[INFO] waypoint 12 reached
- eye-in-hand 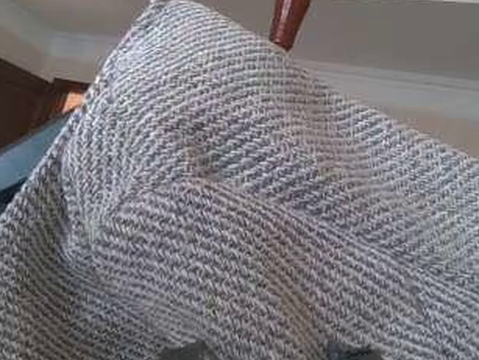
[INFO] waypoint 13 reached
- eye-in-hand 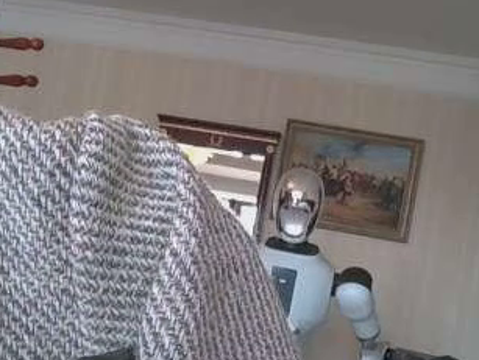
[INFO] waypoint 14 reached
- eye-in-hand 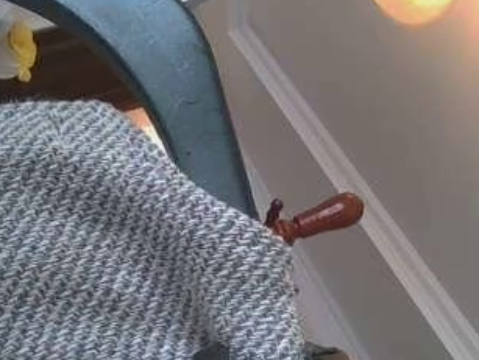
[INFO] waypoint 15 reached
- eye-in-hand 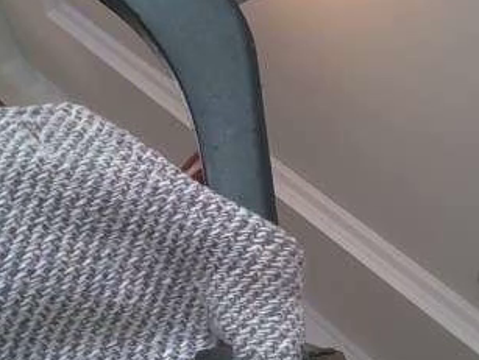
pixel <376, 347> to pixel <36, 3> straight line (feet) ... 10.3
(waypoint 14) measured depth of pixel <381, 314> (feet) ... 11.1
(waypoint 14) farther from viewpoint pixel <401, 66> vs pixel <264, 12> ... pixel <264, 12>
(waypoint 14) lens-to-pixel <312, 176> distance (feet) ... 12.5
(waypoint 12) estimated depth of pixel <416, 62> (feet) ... 12.0
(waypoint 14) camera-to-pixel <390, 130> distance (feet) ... 9.8
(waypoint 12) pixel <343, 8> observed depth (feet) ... 10.8
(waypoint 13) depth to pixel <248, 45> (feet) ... 12.5
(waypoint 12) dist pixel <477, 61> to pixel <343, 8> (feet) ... 2.6
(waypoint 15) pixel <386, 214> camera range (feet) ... 9.2
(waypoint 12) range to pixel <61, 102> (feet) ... 16.9
